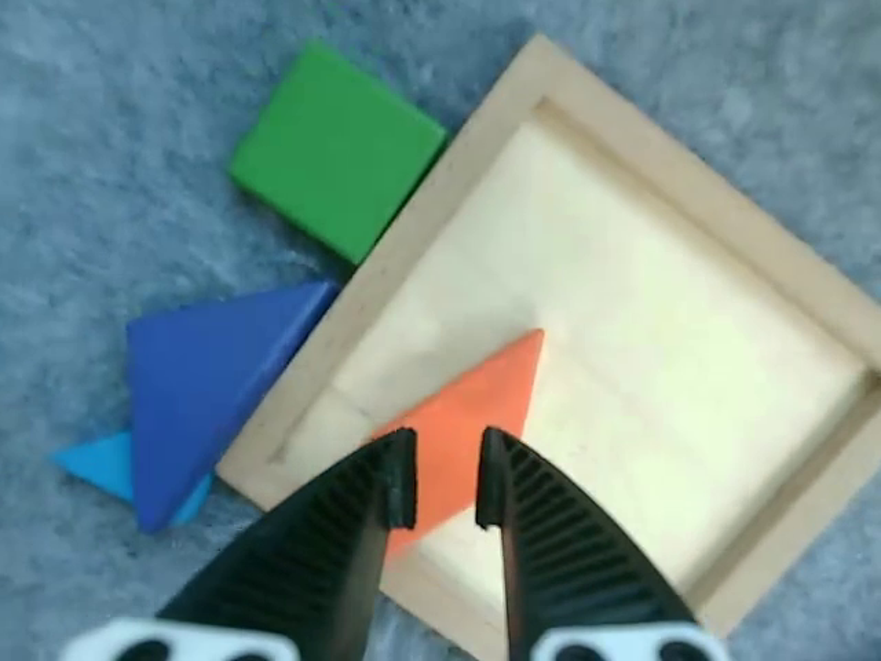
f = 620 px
- Claim one: the orange triangle near [475, 400] sits left of the small light blue triangle near [97, 462]. Claim two: the orange triangle near [475, 400] sits right of the small light blue triangle near [97, 462]. Which claim is true, the first claim or the second claim?
Options: the first claim | the second claim
- the second claim
- Sweeping your eyes right to left across the picture, which one do you see second, the small light blue triangle near [97, 462] or the green square?
Options: the green square | the small light blue triangle
- the small light blue triangle
- Which way would a fan aimed from the orange triangle near [475, 400] at the green square push the air, left or right as seen by the camera?
Options: right | left
- left
